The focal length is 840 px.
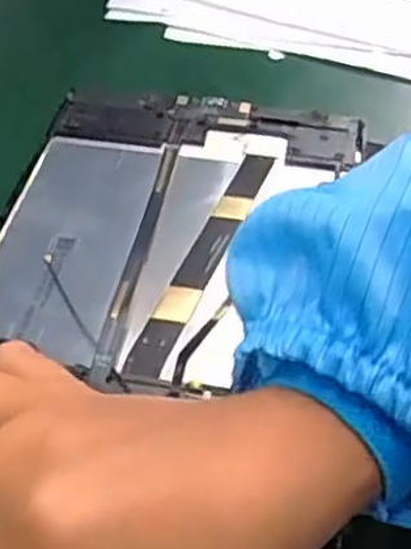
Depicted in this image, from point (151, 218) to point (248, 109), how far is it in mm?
95

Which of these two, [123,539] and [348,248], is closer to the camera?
[123,539]

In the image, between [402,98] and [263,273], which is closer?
[263,273]

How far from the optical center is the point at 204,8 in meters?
0.54

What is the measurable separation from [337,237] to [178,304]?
0.11 meters

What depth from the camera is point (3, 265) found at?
1.068 ft

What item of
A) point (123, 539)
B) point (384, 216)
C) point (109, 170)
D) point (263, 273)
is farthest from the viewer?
point (109, 170)

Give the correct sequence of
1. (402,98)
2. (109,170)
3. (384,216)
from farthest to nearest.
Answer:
(402,98)
(109,170)
(384,216)

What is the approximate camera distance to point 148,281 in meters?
0.32

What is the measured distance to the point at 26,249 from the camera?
33.2 cm

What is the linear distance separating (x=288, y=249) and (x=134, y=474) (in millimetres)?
77

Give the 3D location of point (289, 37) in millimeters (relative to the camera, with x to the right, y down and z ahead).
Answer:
(53, -148, 520)

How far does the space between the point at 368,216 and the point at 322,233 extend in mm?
13

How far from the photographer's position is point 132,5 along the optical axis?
543 millimetres

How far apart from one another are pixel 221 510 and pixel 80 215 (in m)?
0.18

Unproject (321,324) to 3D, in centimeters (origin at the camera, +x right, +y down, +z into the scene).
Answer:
(3.0, 1.3, 22.0)

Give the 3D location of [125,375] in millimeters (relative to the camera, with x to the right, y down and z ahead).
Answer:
(-28, 34, 288)

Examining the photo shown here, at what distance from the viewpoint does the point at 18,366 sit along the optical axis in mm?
240

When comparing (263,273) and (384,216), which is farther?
(263,273)

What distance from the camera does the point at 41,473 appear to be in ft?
0.65

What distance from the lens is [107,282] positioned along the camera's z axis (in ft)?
1.05

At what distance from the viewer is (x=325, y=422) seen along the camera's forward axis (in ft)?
0.72
